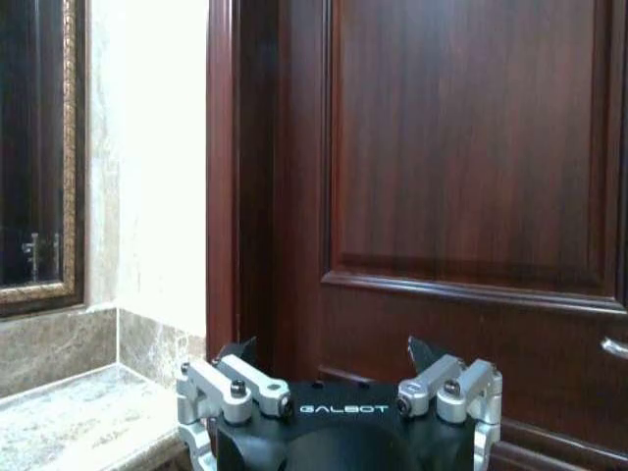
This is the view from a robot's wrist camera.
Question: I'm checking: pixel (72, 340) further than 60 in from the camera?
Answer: No.

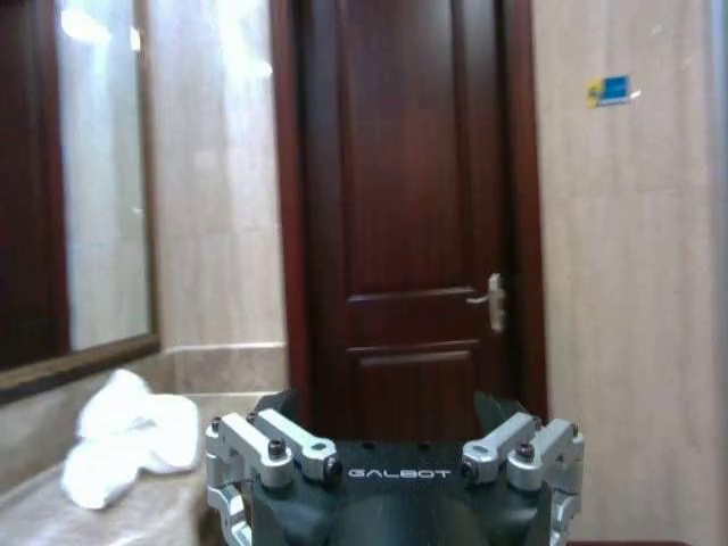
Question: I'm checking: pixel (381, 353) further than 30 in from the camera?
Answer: Yes.

